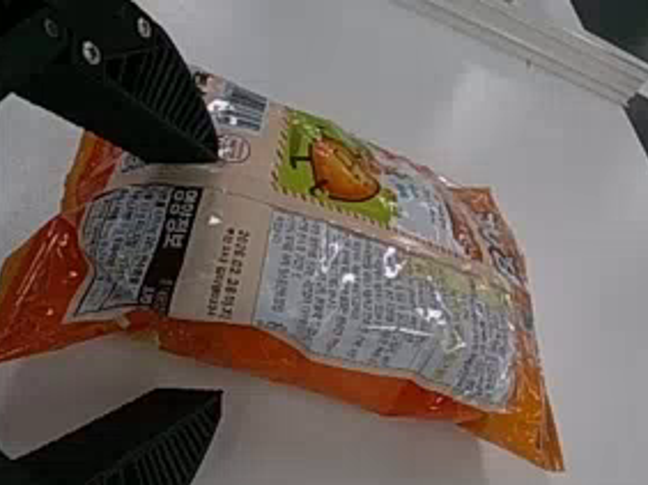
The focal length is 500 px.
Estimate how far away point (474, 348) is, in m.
0.202
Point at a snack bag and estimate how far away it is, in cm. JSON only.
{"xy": [302, 263], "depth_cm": 17.8}
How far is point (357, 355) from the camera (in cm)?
18.3
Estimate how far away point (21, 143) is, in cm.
22.7
